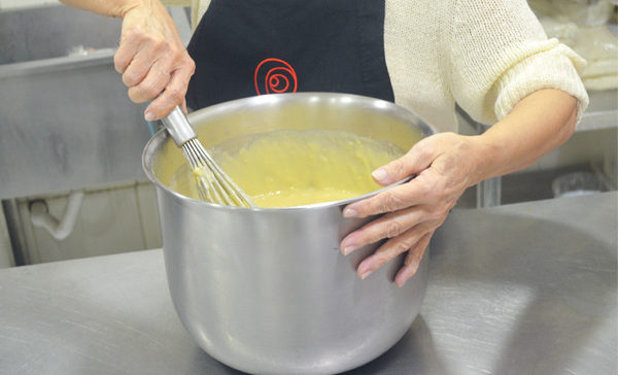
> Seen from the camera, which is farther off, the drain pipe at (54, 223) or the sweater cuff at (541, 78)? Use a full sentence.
In this photo, of the drain pipe at (54, 223) and the sweater cuff at (541, 78), the more distant one is the drain pipe.
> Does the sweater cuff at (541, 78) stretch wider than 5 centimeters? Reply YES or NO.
YES.
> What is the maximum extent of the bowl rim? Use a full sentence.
From one end to the other, the bowl rim is roughly 33 centimeters.
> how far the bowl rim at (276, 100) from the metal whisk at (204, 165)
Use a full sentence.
The actual distance between the bowl rim at (276, 100) and the metal whisk at (204, 165) is close to 14 centimeters.
